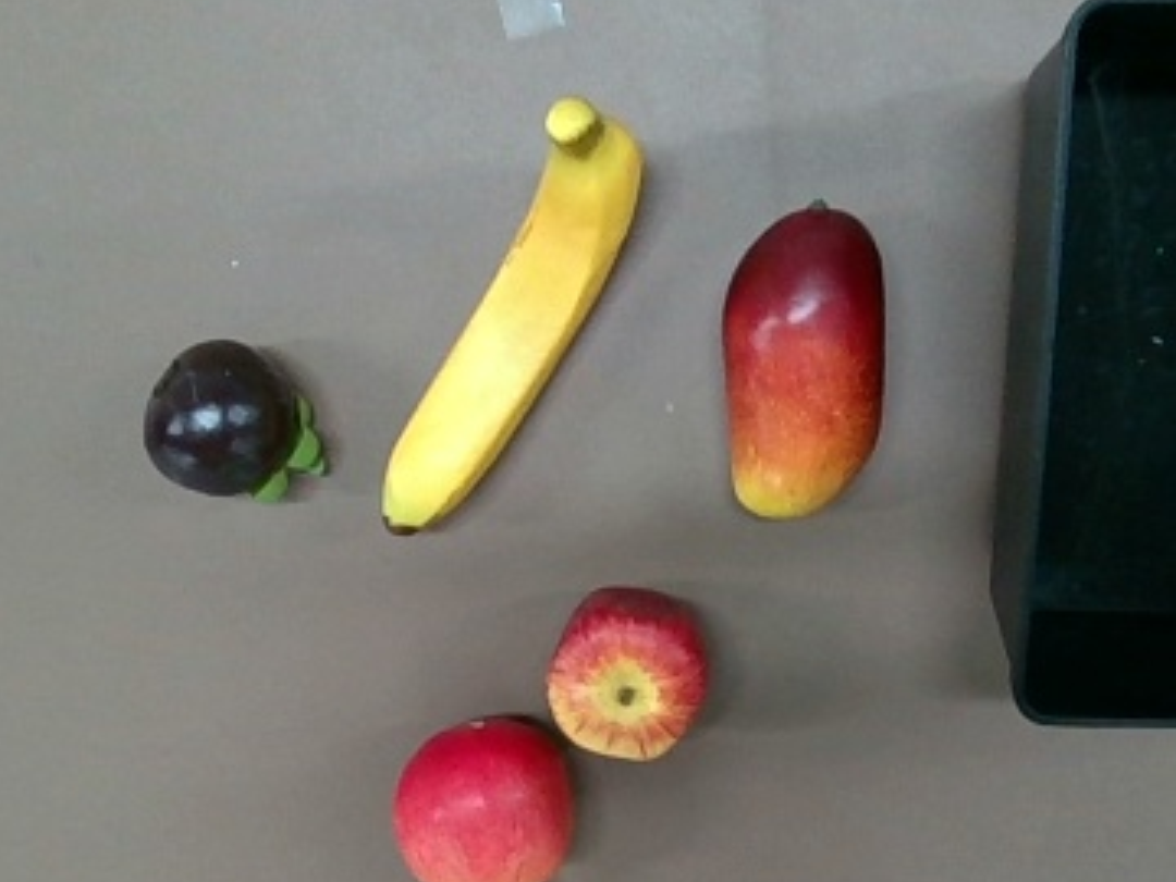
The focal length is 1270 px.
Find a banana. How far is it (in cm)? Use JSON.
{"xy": [514, 328], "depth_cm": 50.0}
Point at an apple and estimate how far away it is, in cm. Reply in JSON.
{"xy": [625, 677], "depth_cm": 50.7}
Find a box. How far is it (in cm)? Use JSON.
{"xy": [1037, 426], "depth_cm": 43.9}
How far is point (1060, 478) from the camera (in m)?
0.536
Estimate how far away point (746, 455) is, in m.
0.503
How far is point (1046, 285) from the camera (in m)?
0.422
